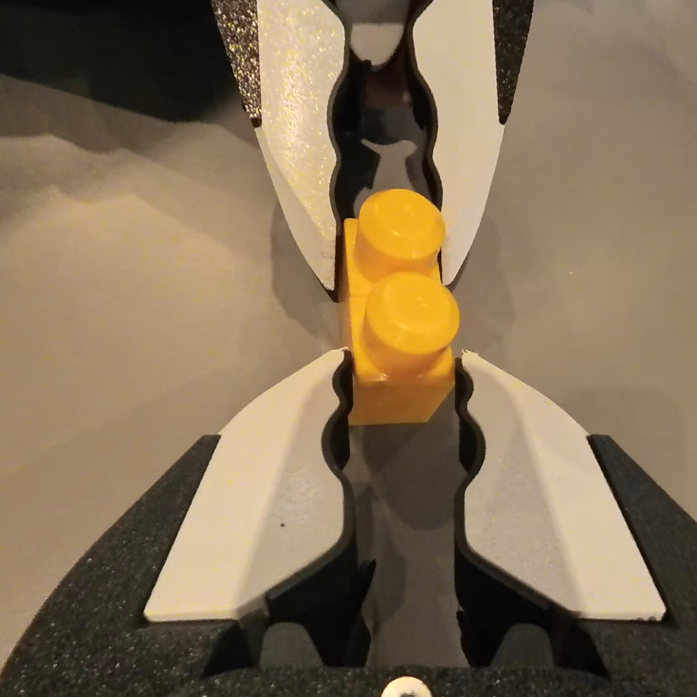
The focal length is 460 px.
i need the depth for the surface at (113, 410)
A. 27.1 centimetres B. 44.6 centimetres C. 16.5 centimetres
C
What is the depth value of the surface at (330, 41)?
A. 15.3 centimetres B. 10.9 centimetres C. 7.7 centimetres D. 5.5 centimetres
A
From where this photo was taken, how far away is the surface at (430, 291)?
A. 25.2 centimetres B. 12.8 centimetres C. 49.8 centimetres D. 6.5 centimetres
B
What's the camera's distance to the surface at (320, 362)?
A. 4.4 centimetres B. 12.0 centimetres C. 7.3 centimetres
B
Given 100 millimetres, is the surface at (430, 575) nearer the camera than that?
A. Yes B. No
B
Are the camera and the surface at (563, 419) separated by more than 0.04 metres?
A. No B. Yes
B
